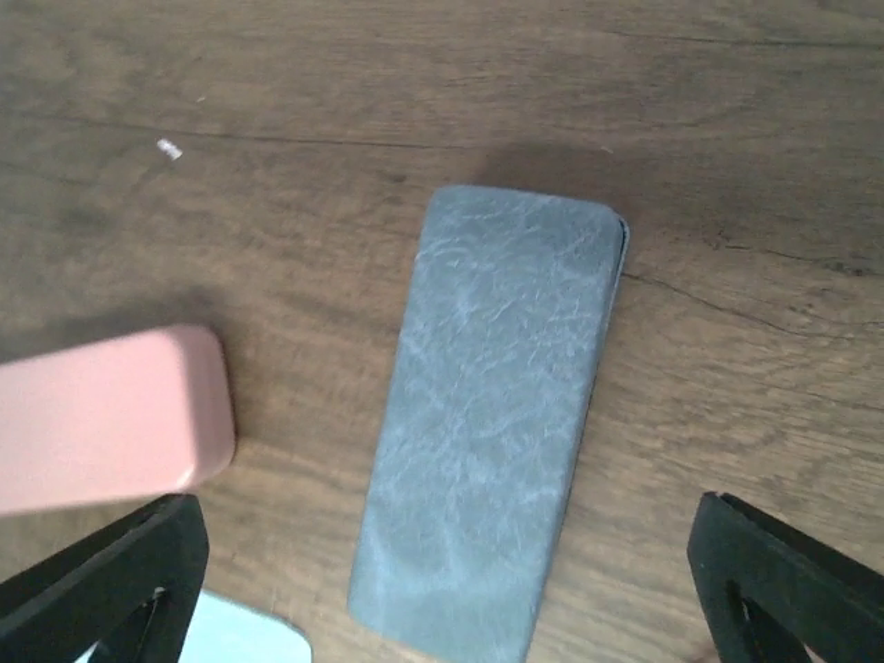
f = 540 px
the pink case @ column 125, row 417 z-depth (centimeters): 22.6
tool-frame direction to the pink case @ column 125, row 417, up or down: down
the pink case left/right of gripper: left
